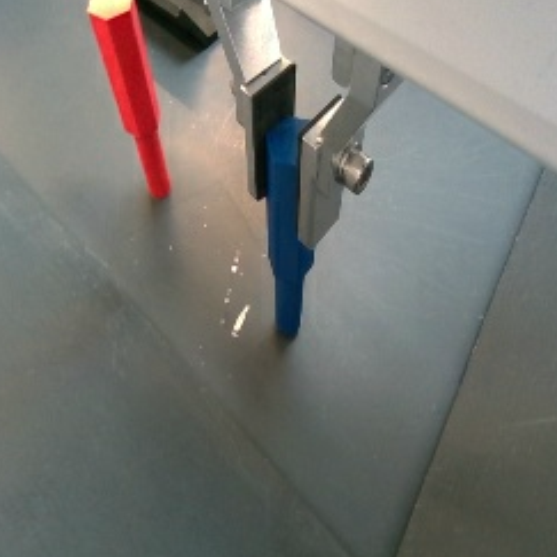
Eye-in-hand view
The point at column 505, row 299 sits 8 inches from the camera.
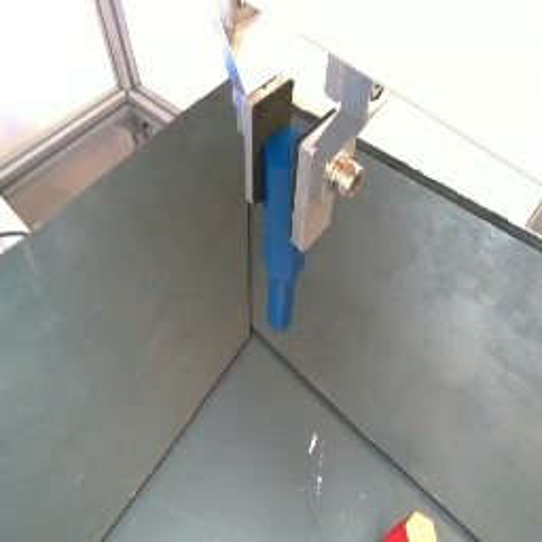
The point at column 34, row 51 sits 23 inches from the camera.
